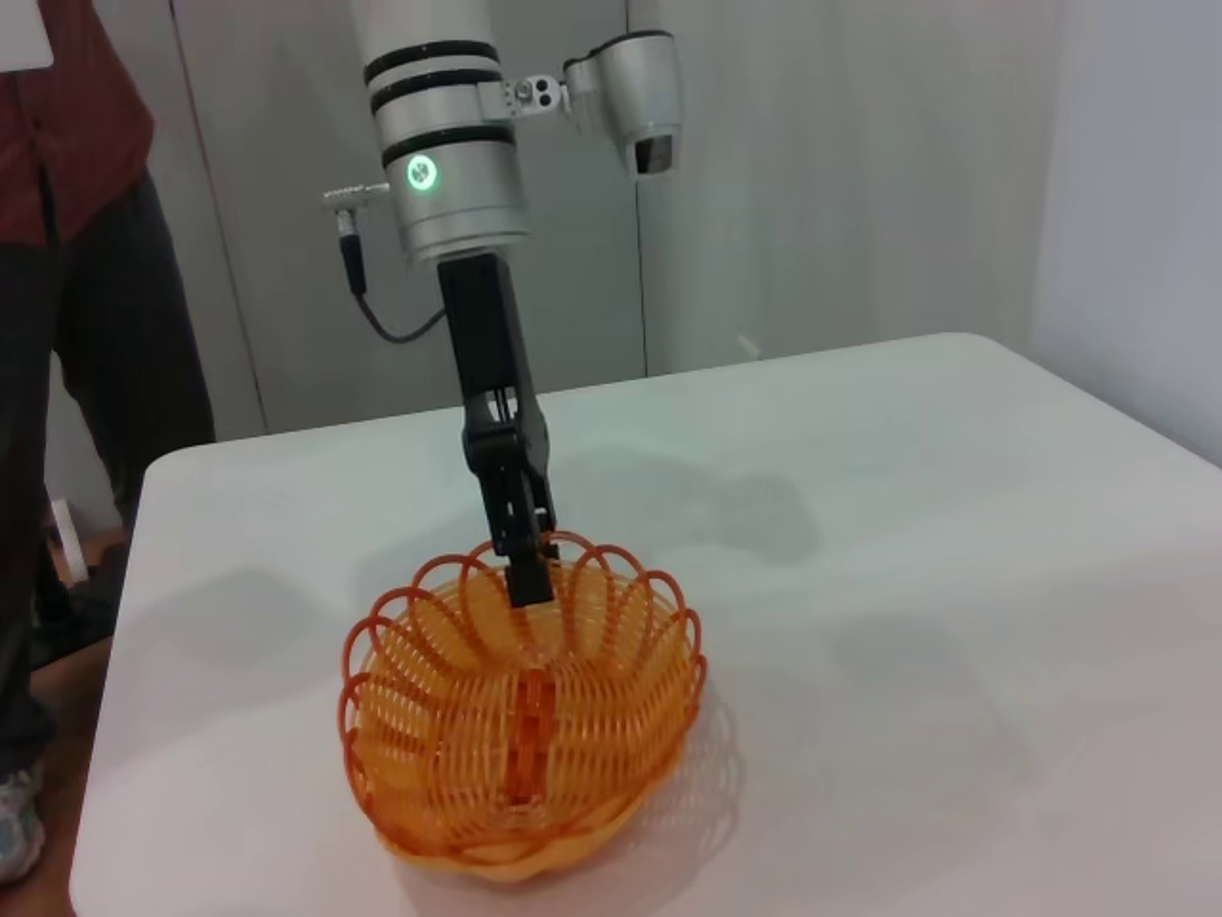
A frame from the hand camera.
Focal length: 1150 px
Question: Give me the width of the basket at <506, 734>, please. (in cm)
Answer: 14.3

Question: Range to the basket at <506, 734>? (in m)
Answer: 0.467

